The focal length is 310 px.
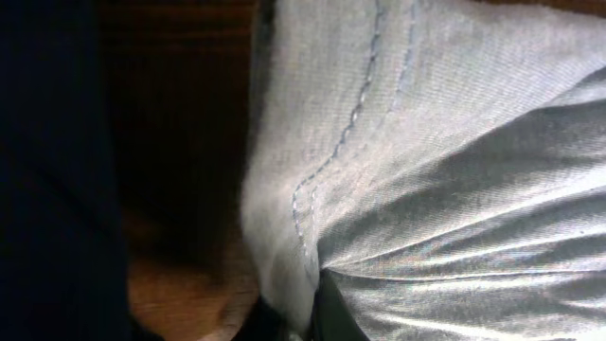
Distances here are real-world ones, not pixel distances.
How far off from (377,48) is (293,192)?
0.139ft

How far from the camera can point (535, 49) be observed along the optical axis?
0.245 ft

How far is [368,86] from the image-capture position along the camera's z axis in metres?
0.076

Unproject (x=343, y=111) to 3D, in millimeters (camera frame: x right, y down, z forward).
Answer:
(10, -15, 78)

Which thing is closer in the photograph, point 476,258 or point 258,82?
point 258,82

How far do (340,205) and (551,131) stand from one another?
0.063 metres

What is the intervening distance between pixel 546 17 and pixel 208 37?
8.0 centimetres

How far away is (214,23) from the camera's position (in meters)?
0.069

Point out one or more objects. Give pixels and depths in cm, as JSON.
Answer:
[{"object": "light-blue garment", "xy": [445, 189], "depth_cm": 9.0}]

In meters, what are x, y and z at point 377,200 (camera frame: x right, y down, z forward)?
(0.022, 0.009, 0.093)

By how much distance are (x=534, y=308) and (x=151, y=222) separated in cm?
14.0

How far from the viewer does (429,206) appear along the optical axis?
91mm

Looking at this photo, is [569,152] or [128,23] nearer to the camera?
[128,23]

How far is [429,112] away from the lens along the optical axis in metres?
0.080

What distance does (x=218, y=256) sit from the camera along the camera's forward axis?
0.316ft

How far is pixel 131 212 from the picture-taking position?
86 millimetres

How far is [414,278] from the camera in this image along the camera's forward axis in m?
0.102

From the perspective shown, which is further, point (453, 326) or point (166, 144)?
point (453, 326)
